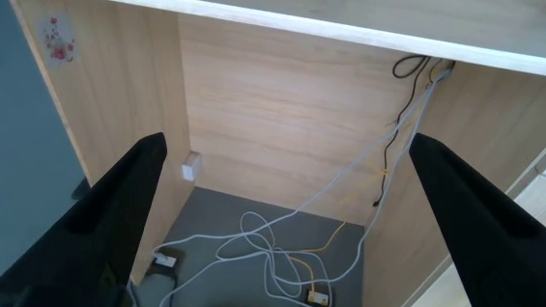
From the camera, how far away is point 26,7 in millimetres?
432

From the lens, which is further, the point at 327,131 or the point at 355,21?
the point at 327,131

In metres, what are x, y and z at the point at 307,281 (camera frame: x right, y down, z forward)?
(0.122, 0.455, 1.126)

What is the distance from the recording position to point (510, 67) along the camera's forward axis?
0.33 meters

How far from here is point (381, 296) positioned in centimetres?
92.7

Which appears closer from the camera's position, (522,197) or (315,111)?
(522,197)

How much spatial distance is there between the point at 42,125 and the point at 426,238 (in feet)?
5.38

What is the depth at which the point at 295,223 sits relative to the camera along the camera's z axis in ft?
4.19

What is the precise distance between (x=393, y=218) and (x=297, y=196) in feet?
1.37

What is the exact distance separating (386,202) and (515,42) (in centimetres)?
77.7

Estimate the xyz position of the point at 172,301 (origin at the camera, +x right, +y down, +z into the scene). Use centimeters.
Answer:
(-34.2, 50.5, 106.7)

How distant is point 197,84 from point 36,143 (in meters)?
0.92

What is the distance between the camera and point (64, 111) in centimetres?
54.7

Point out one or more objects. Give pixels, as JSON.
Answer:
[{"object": "cables", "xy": [276, 256]}]

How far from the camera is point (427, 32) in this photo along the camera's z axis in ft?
1.14

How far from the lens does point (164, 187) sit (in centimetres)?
108.6

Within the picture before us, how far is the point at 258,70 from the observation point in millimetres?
932

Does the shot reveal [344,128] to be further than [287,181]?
No
